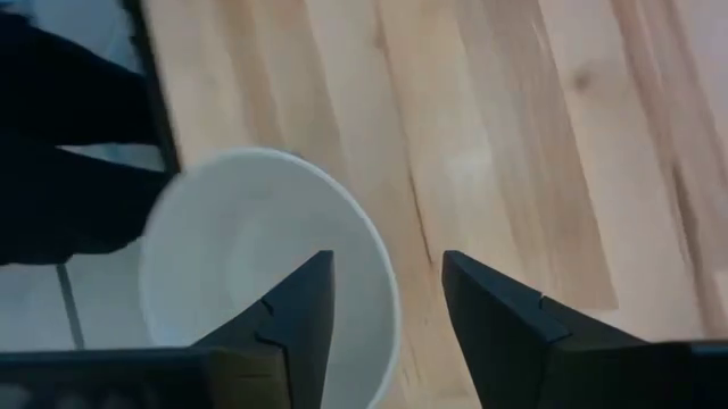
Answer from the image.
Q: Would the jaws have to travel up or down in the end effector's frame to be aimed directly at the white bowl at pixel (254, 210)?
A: Down
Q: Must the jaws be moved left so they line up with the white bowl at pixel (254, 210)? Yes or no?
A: Yes
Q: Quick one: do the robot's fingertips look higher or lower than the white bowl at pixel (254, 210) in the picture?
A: Lower
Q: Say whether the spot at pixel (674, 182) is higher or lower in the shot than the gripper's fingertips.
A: Higher
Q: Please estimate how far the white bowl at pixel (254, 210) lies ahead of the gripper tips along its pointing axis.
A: 15.4 centimeters
